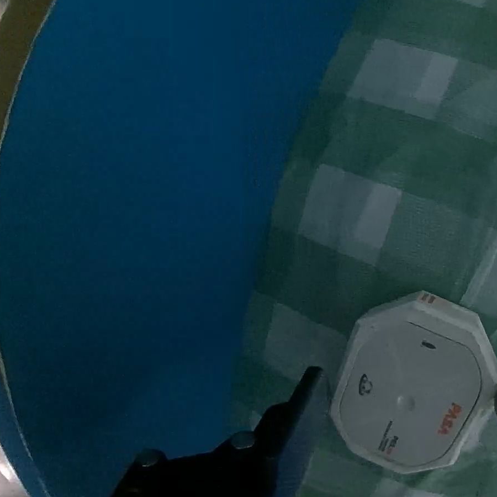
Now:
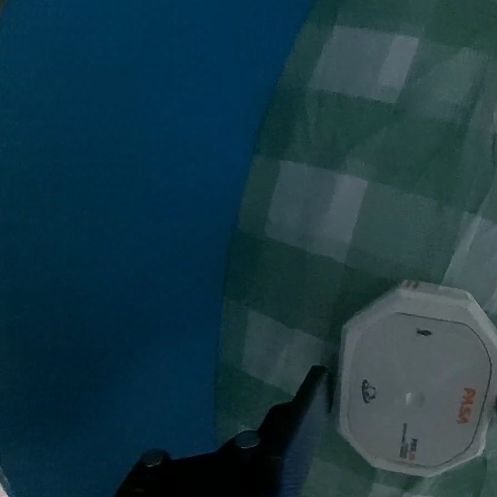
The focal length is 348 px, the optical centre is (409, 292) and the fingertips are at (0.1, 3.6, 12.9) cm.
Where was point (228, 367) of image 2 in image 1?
[249, 360]
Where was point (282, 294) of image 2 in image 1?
[311, 291]
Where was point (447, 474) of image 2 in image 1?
[451, 473]
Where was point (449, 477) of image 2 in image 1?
[453, 475]
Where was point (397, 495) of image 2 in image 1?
[401, 490]
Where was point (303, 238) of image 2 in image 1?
[335, 240]
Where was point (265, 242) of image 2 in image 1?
[298, 240]
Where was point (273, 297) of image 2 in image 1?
[302, 293]
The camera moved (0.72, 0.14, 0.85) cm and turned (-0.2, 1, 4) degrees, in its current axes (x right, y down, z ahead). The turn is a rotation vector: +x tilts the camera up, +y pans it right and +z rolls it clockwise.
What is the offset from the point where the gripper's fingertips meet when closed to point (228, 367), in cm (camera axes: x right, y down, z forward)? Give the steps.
In image 1: (249, 360)
Lens distortion: too large to triangulate
Estimated depth: about 15.3 cm
Right of the camera: about -8.9 cm
Down from the camera: about 3.7 cm
Offset = (right, down, depth) - fingertips = (-8.9, 3.7, 15.3) - (0.1, 3.6, 12.9) = (-9.0, 0.1, 2.4) cm
Between the fingers? no
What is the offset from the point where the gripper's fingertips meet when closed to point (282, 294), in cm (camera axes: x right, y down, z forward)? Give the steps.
In image 1: (311, 291)
Lens distortion: too large to triangulate
Estimated depth: about 14.1 cm
Right of the camera: about -5.4 cm
Down from the camera: about 0.1 cm
Offset = (right, down, depth) - fingertips = (-5.4, 0.1, 14.1) - (0.1, 3.6, 12.9) = (-5.5, -3.5, 1.2) cm
Between the fingers? no
